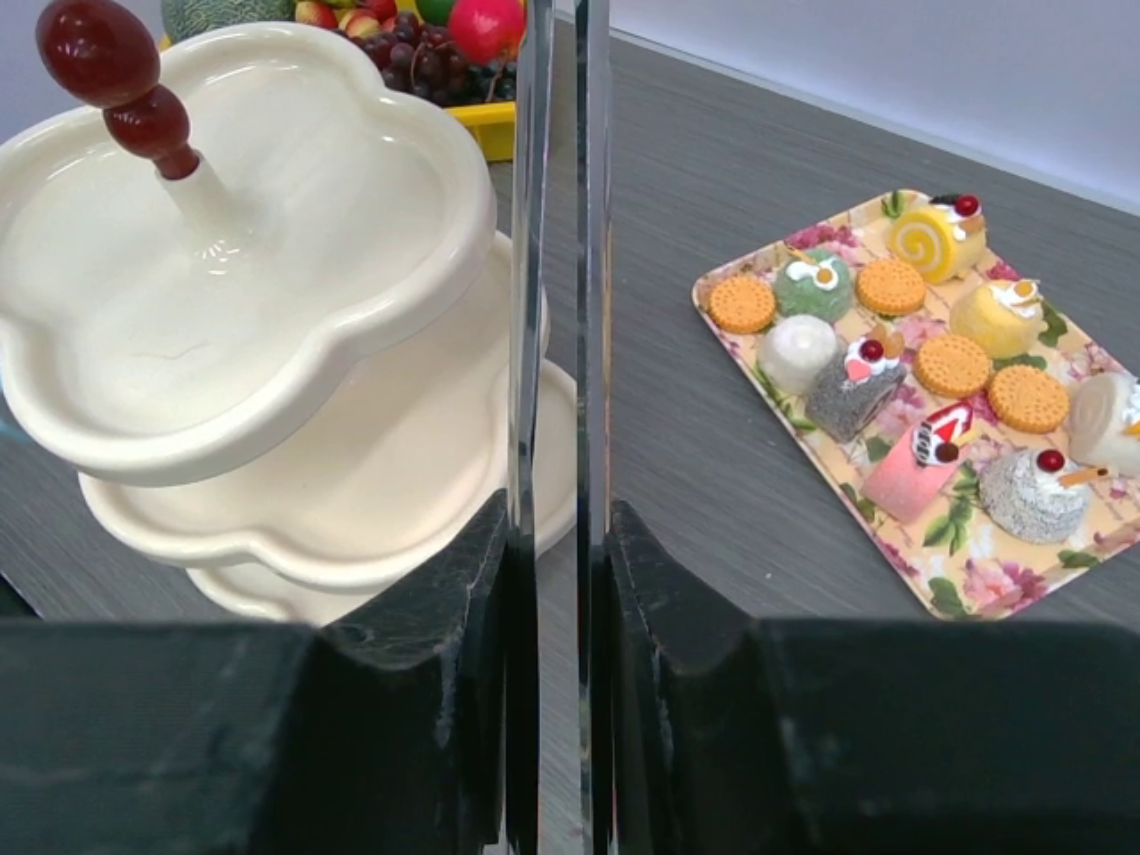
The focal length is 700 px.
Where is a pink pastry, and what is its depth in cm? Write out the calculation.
Location: (920, 464)
Edge pixels: (884, 509), (967, 405)
Size in the image = √((967 − 884)² + (509 − 405)²) = 133 px
True size ≈ 7.5 cm
Distance from the camera = focal length × true size / size in the image = 700 × 7.5 / 133 = 39.5 cm
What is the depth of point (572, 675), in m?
0.401
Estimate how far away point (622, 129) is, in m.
0.632
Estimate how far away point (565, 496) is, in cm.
44.8
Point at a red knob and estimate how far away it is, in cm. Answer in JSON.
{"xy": [97, 48], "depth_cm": 19.1}
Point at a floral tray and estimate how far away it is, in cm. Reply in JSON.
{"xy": [968, 570], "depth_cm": 40.7}
